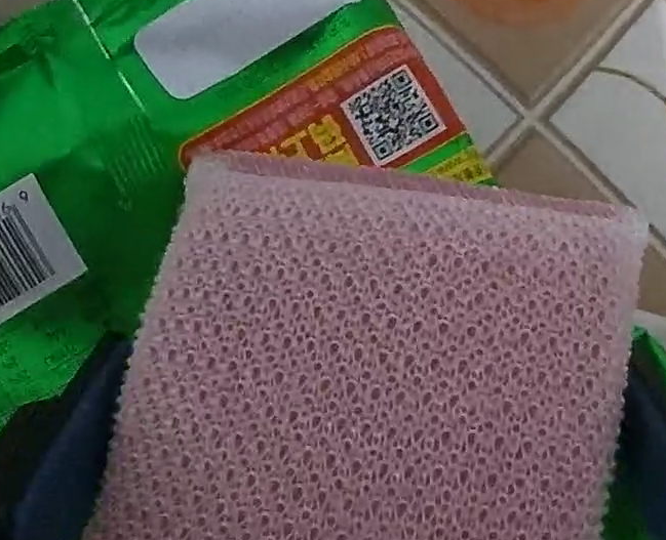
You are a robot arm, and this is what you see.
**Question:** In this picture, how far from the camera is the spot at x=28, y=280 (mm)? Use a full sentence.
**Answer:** Along the camera's viewing axis, the spot at x=28, y=280 is 126 millimetres out.

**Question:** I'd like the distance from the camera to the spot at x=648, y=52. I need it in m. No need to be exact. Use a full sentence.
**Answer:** The spot at x=648, y=52 is at a depth of 0.22 metres.

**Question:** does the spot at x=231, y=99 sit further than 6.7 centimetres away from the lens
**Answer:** Yes

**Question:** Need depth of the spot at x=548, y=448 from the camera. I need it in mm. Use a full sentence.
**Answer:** The estimated depth of the spot at x=548, y=448 from the camera is 89 millimetres.

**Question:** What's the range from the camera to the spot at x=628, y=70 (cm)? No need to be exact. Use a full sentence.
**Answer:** From where the picture was taken, the spot at x=628, y=70 is about 21 centimetres away.

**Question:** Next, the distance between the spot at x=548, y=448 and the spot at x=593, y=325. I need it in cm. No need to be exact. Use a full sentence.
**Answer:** The distance from the spot at x=548, y=448 to the spot at x=593, y=325 is 2 centimetres.

